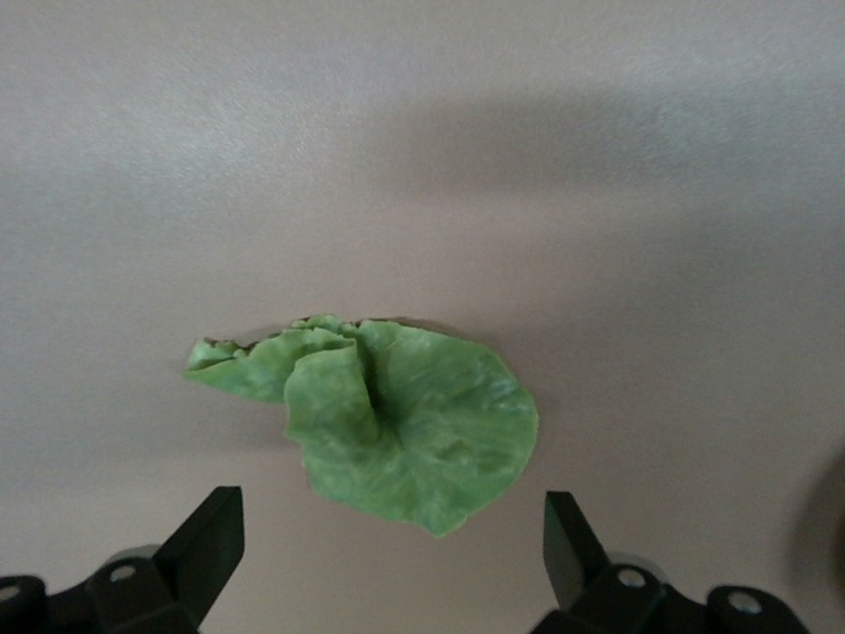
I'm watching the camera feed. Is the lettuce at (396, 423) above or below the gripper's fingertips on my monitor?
above
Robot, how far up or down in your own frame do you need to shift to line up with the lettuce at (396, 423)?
up by 1.3 cm
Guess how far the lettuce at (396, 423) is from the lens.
~22.4 cm
